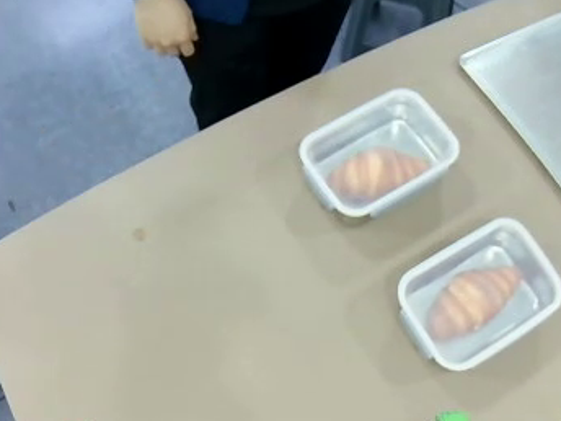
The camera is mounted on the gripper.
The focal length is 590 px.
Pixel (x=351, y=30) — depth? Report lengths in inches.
72.6 inches.
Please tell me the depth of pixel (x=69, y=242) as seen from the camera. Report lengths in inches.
30.8 inches.
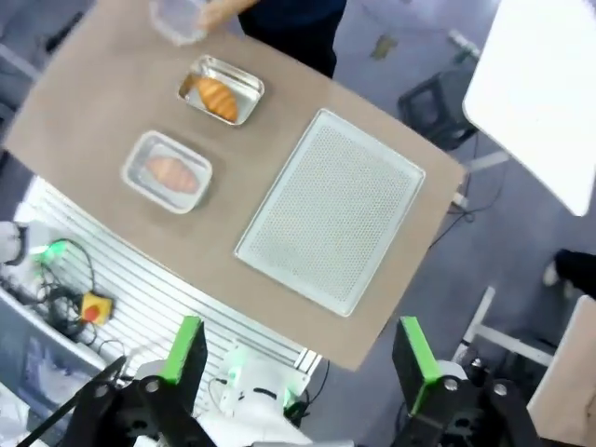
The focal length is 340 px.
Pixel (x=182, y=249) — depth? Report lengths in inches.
29.6 inches.
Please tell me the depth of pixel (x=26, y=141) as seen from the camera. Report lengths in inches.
28.2 inches.
